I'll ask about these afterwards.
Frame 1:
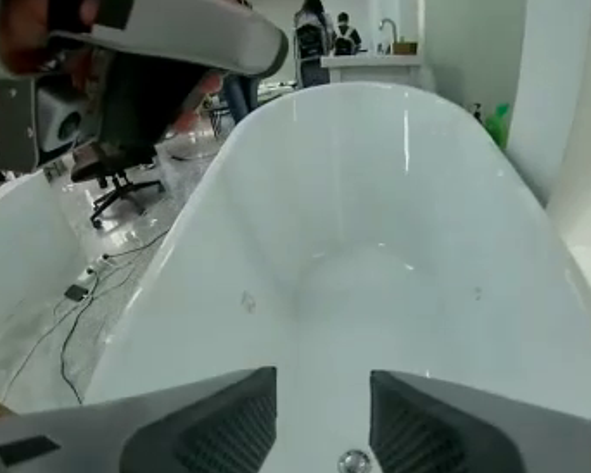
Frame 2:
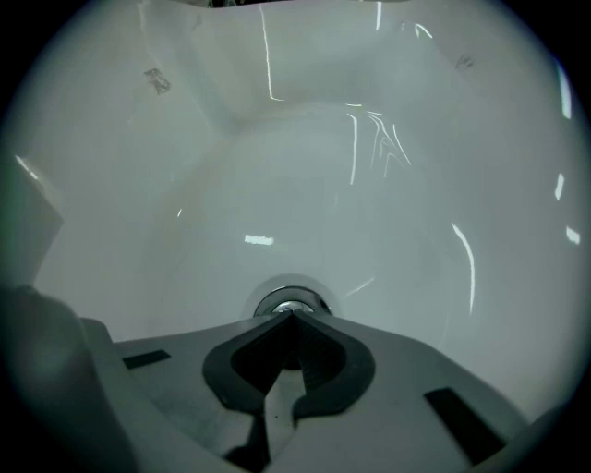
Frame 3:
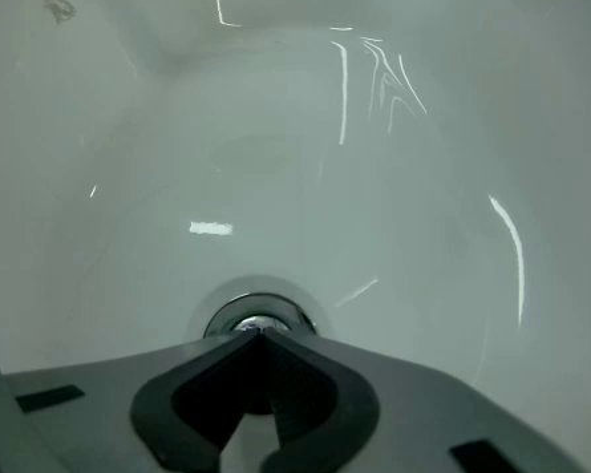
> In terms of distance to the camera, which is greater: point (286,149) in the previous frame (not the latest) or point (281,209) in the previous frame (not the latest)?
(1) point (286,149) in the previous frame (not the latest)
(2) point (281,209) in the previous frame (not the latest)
1
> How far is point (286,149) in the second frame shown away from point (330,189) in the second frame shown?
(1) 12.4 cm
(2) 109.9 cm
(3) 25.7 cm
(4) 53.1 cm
1
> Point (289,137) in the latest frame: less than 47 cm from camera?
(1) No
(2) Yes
2
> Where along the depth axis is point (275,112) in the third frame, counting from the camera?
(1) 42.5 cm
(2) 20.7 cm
2
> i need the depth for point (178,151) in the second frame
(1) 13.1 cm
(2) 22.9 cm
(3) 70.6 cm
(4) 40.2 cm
2
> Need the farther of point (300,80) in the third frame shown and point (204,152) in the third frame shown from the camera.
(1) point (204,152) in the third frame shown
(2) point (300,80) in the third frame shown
2
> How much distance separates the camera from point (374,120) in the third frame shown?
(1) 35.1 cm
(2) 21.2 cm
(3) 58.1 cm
2
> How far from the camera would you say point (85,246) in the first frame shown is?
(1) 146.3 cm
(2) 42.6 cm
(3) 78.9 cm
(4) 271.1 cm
1
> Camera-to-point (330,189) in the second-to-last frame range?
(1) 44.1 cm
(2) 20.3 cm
2
